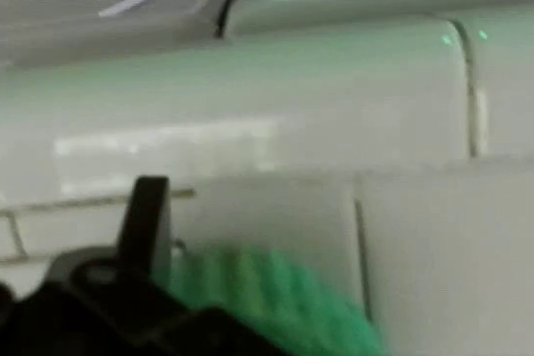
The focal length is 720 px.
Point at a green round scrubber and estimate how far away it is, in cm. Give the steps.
Position in the image: (246, 280)
Edges: (181, 254), (384, 354)
Size in the image = √((384 − 181)² + (354 − 254)²) = 226 px
Physical size ≈ 6.9 cm
Distance = focal length × physical size ÷ size in the image = 720 × 6.9 ÷ 226 = 22.0 cm
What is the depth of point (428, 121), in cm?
22.0
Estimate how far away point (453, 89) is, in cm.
21.7
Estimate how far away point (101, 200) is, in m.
0.235
